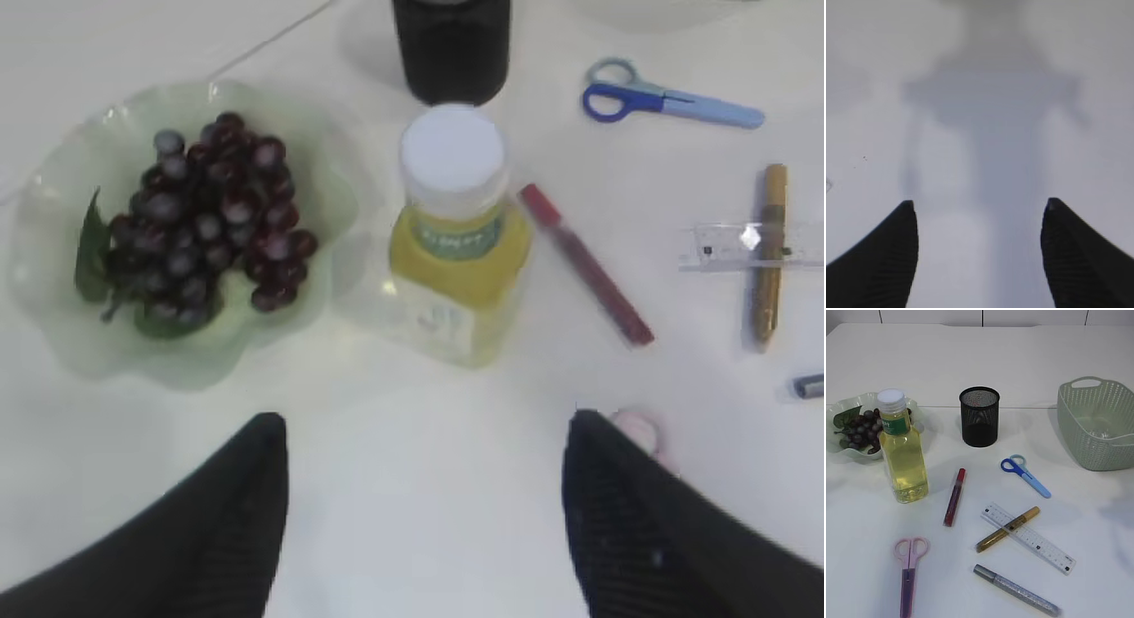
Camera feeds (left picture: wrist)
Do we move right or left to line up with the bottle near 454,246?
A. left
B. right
B.
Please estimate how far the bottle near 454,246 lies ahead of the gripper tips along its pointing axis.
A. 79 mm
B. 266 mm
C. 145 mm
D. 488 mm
C.
